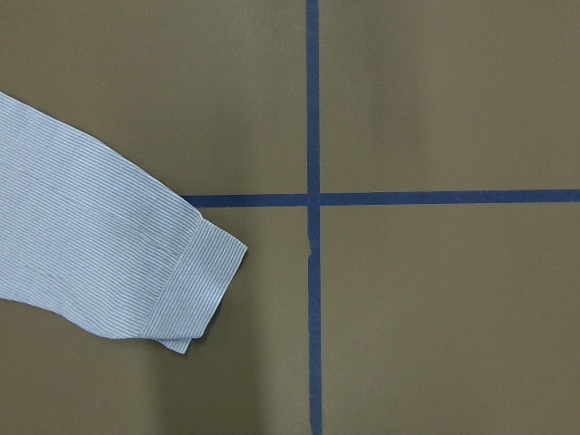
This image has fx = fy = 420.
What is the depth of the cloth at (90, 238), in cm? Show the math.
True span: about 13.3 cm
Edges: (55, 312), (128, 160)
Apparent span = sqrt((128 - 55)^2 + (312 - 160)^2) = 169 px
Depth = focal length * true span / apparent span = 420 * 13.3 / 169 = 33.1 cm
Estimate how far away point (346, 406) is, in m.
0.33
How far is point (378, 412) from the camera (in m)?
0.33
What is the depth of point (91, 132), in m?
0.34
